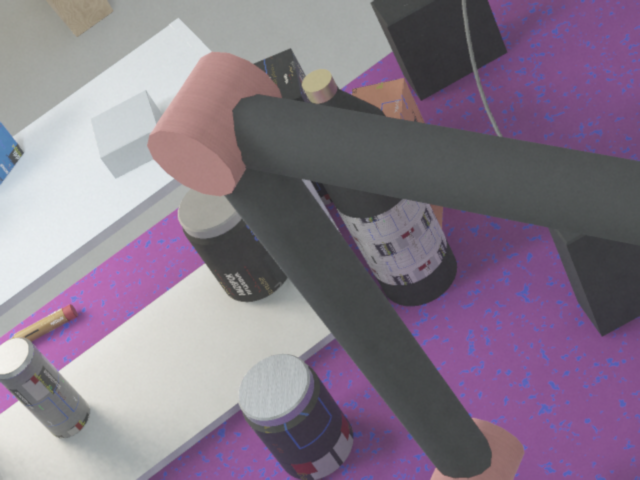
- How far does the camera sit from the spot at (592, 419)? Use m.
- about 1.29 m
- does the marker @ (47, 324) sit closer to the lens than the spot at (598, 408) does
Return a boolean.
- false
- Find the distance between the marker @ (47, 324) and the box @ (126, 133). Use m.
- about 0.45 m
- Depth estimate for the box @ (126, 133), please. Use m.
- about 1.27 m
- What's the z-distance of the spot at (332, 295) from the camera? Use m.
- about 0.95 m
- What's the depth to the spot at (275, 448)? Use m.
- about 1.33 m
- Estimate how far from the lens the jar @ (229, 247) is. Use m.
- about 1.46 m
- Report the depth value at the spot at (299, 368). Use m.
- about 1.31 m
